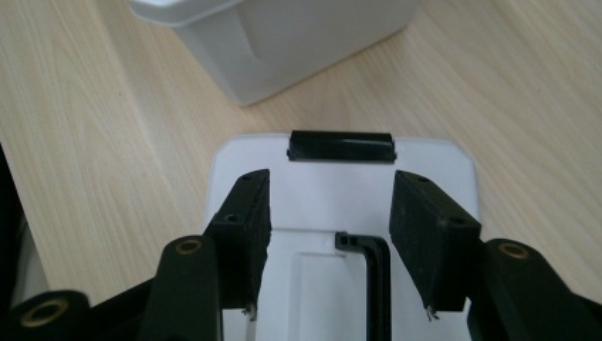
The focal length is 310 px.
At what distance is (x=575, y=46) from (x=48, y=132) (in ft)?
1.376

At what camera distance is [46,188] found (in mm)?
237

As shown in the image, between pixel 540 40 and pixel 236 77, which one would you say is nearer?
pixel 236 77

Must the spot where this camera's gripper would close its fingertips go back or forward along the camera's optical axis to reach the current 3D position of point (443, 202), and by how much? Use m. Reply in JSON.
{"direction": "back", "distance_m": 0.033}

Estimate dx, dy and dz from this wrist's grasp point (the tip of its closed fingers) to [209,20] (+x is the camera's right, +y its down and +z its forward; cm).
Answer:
(-4.8, -7.0, 1.9)

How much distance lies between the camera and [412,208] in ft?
0.286

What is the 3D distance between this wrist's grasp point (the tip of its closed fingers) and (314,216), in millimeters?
87

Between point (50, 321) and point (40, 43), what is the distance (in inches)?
12.17

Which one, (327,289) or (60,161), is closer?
(327,289)

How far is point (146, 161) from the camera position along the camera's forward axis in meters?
0.237

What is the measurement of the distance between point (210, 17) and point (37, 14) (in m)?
0.246

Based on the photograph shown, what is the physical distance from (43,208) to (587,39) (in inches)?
17.22

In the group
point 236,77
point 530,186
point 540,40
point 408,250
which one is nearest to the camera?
point 408,250

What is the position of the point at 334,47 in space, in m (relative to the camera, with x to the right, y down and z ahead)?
(0.023, -0.085, 0.214)

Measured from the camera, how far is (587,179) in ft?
0.713

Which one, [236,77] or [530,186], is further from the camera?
[530,186]

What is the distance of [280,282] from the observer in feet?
0.631

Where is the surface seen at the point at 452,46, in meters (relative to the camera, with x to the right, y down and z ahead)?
(0.119, -0.098, 0.242)

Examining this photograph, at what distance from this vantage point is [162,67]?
252mm

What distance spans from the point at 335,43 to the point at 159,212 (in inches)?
6.90

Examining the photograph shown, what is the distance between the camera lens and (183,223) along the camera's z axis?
0.227 metres

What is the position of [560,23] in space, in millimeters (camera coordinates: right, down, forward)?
(204, -115, 241)

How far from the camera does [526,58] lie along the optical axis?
237 mm

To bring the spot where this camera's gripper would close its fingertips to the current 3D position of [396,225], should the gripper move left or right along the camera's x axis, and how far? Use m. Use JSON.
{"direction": "right", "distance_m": 0.022}

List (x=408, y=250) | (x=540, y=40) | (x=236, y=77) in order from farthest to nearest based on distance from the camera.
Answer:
(x=540, y=40) → (x=236, y=77) → (x=408, y=250)

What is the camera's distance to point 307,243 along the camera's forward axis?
7.74 inches

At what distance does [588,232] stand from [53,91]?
418 millimetres
